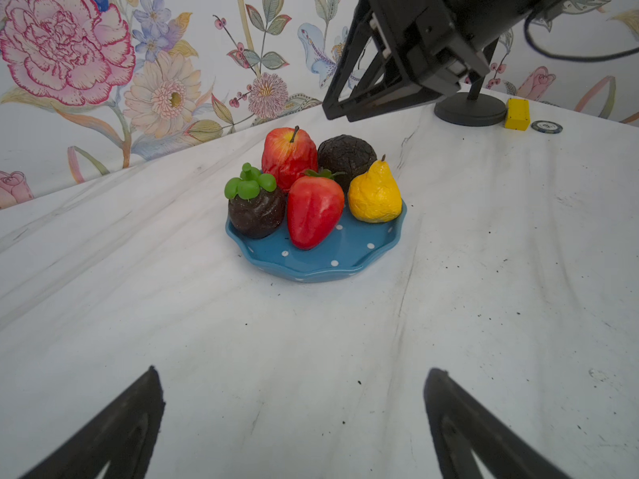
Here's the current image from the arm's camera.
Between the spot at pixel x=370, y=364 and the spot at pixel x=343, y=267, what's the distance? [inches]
2.9 inches.
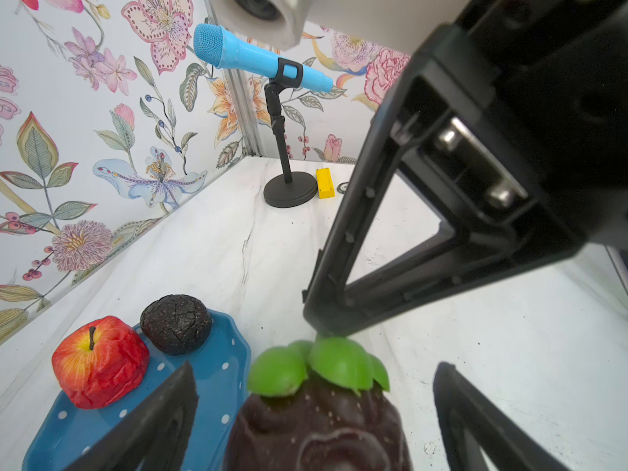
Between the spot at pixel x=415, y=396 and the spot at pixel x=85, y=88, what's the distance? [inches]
24.2 inches.
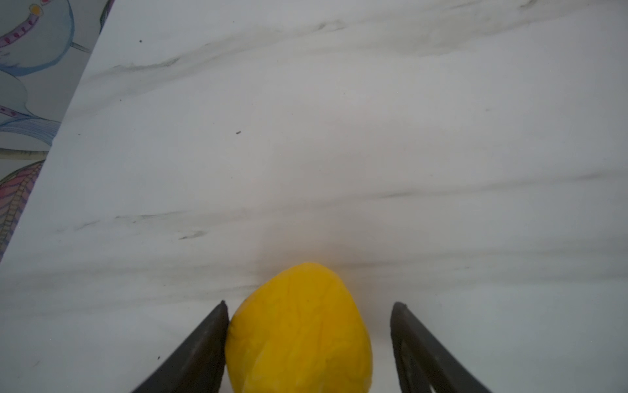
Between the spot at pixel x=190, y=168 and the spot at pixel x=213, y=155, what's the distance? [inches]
0.6 inches.
